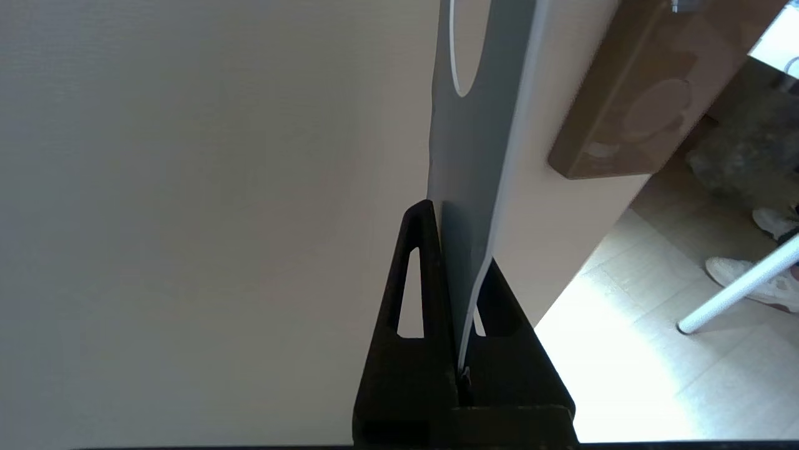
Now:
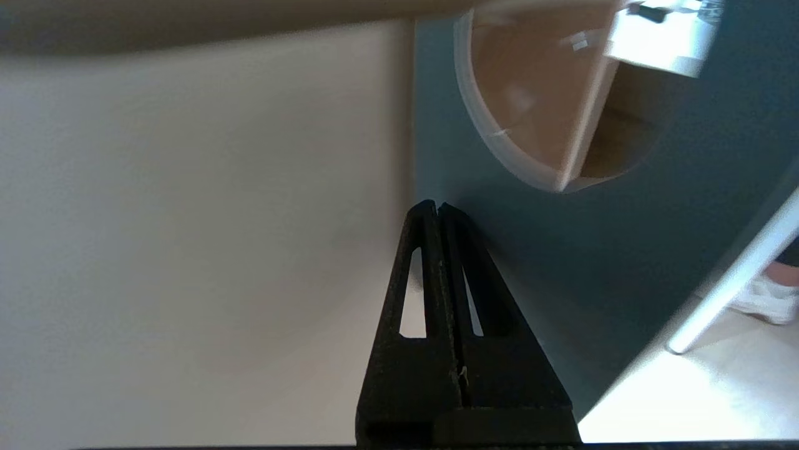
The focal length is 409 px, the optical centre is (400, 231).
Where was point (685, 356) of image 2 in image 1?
[691, 337]
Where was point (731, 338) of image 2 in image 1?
[739, 328]
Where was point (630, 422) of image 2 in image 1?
[627, 384]
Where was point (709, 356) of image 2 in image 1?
[713, 341]
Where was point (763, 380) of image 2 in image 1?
[760, 370]
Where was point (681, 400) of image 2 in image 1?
[679, 374]
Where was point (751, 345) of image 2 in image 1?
[756, 338]
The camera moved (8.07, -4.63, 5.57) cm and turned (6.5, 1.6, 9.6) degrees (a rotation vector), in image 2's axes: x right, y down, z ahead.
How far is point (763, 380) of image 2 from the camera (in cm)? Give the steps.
Same point in image 1: (760, 370)
Lens distortion: small
Without the rotation = (760, 370) rotated by (-6.5, -1.6, -9.6) degrees = (775, 356)
Disparity in y = 356 − 380 = -24 px
Pixels from centre = 356 − 231 = 125 px
Depth = (focal length × move down − pixels from centre × move ahead) ÷ disparity = (409 × (-4.63) − 125 × 5.57) ÷ (-24) = (-1893.67 − 696.25) ÷ (-24) = -2589.92 ÷ (-24) = 107.9 cm
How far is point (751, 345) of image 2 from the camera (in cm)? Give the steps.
Same point in image 1: (756, 338)
Lens distortion: small
Without the rotation = (756, 338) rotated by (-6.5, -1.6, -9.6) degrees = (763, 324)
Disparity in y = 324 − 345 = -21 px
Pixels from centre = 324 − 231 = 93 px
Depth = (focal length × move down − pixels from centre × move ahead) ÷ disparity = (409 × (-4.63) − 93 × 5.57) ÷ (-21) = (-1893.67 − 518.01) ÷ (-21) = -2411.68 ÷ (-21) = 114.8 cm
